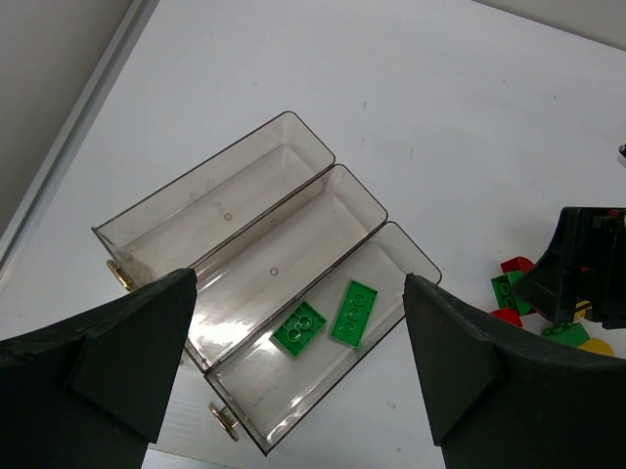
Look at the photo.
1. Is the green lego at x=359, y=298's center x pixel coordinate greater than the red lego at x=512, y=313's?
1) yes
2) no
2) no
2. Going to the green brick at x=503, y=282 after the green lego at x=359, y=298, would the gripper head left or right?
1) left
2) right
2) right
